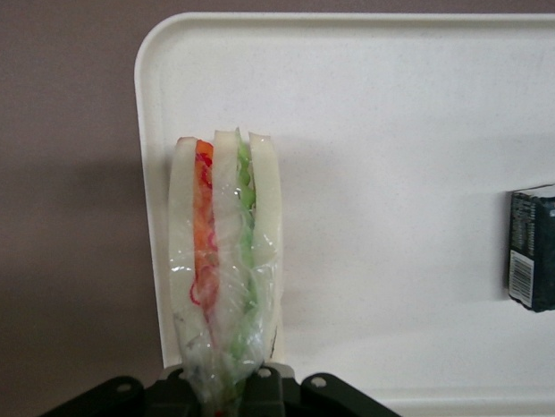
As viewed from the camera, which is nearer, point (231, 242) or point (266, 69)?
point (231, 242)

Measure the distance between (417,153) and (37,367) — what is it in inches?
11.73

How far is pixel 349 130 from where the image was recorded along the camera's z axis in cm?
20.8

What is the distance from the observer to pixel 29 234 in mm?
223

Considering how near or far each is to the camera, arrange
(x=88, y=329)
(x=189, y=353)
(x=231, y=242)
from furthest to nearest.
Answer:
(x=88, y=329) → (x=231, y=242) → (x=189, y=353)

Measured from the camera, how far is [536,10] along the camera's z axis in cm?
19.6

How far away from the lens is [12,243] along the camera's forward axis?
0.735 feet

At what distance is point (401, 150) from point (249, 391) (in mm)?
164

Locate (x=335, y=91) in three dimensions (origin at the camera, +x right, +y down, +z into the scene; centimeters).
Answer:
(3.4, -6.8, 20.3)

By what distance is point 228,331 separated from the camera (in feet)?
0.43

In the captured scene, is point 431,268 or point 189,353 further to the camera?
point 431,268

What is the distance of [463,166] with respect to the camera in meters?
0.21

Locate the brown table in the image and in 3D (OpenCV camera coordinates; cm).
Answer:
(63,172), at (-13.2, -2.2, 21.4)

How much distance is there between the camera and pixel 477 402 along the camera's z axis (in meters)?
0.26

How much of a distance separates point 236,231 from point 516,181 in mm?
183

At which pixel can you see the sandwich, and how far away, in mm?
(223, 270), 144 mm

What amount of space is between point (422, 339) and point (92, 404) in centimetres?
21.7

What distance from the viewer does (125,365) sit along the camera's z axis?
246 mm

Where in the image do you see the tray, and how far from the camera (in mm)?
[420,109], 206 mm

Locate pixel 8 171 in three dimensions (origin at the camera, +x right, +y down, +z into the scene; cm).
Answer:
(-16.6, -2.3, 21.3)
